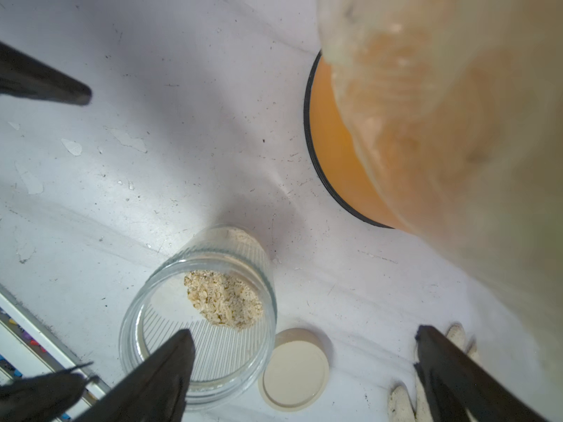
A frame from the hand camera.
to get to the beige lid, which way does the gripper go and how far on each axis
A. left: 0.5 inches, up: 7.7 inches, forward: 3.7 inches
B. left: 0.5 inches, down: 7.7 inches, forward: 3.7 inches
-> B.
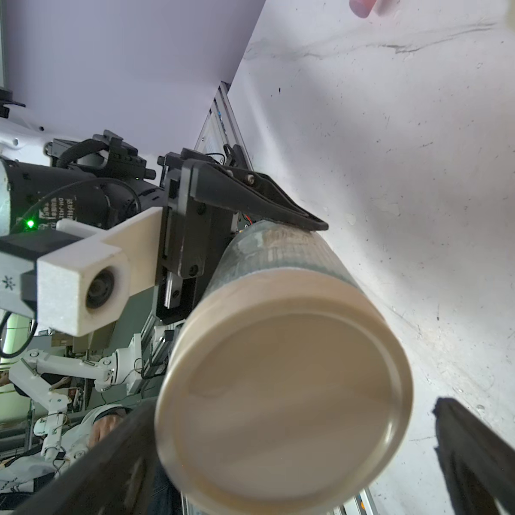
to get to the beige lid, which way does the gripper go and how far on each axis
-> left: 0.1 inches, up: 0.4 inches, back: 0.1 inches
